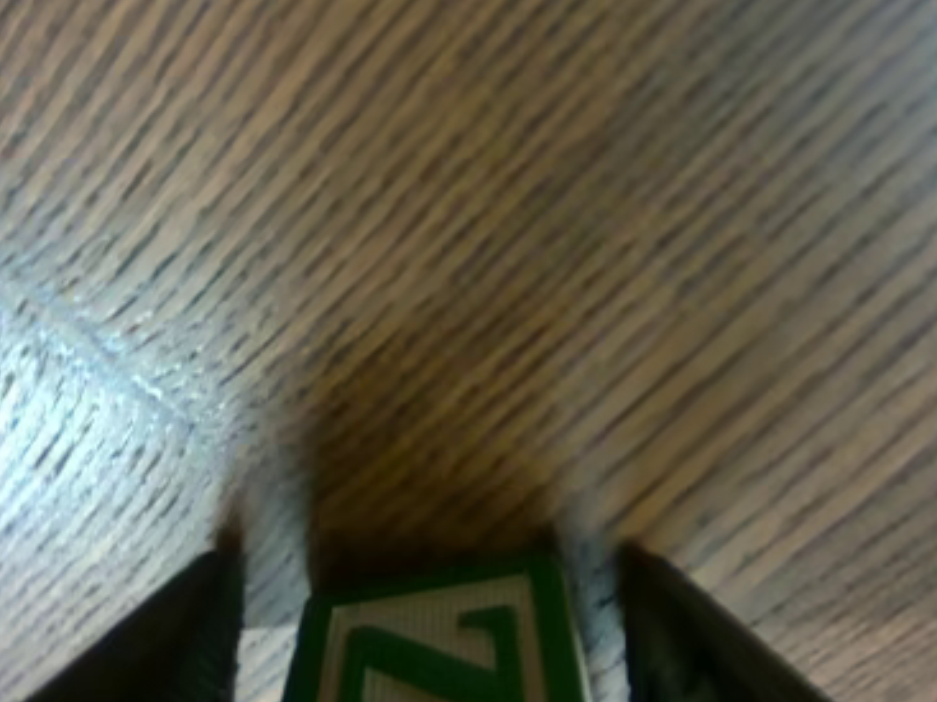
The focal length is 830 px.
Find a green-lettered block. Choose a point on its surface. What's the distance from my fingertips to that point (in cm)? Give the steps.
Where the fingertips would meet: pixel (431, 593), depth ≈ 9.5 cm
Green-lettered block: pixel (437, 670), depth ≈ 8.0 cm
Ahead = object depth - fingertip depth = 8.0 - 9.5 = -1.5 cm
Right of the fingertips ≈ 0.1 cm
Down from the fingertips ≈ 0.2 cm
Distance = sqrt(ahead^2 + right^2 + down^2) = sqrt((-1.5)^2 + 0.1^2 + 0.2^2) = 1.5 cm
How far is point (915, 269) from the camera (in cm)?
8.1
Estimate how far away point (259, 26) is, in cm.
7.4
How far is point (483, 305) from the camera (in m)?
0.08
